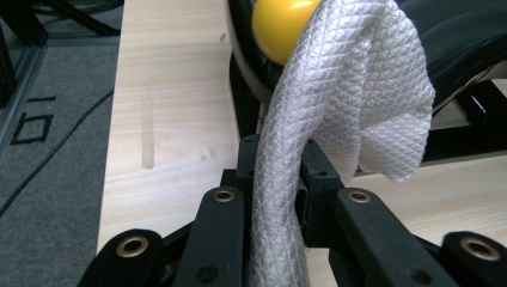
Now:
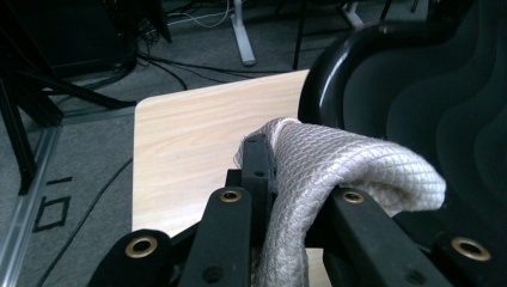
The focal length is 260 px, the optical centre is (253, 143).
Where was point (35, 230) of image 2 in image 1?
[13, 142]
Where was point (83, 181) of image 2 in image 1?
[67, 102]
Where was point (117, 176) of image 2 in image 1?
[104, 100]
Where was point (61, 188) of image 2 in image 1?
[43, 106]
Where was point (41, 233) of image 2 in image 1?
[19, 146]
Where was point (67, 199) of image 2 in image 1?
[49, 117]
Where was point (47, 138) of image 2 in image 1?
[29, 56]
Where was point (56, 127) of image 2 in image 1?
[40, 47]
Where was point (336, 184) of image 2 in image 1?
on the gripper
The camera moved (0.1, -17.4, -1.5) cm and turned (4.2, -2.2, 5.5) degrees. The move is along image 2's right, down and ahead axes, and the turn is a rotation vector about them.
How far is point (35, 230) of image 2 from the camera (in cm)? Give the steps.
Match in image 1: (13, 142)
Lens distortion: small
Corrected for the turn = (13, 142) rotated by (-4.2, 2.2, -5.5) degrees = (31, 183)
Shift in y = 183 - 230 = -47 px
Pixels from centre = 183 - 143 = 40 px
Depth = (focal length · move down - pixels from centre · move ahead) / shift = (260 · (-17.4) - 40 · (-1.5)) / (-47) = (-4524 - (-60)) / (-47) = -4464 / (-47) = 95.0 cm
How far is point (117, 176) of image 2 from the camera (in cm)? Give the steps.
Match in image 1: (104, 100)
Lens distortion: small
Corrected for the turn = (104, 100) rotated by (-4.2, 2.2, -5.5) degrees = (116, 134)
Shift in y = 134 - 176 = -42 px
Pixels from centre = 134 - 143 = -9 px
Depth = (focal length · move down - pixels from centre · move ahead) / shift = (260 · (-17.4) - (-9) · (-1.5)) / (-42) = (-4524 - 13.5) / (-42) = -4537.5 / (-42) = 108.0 cm
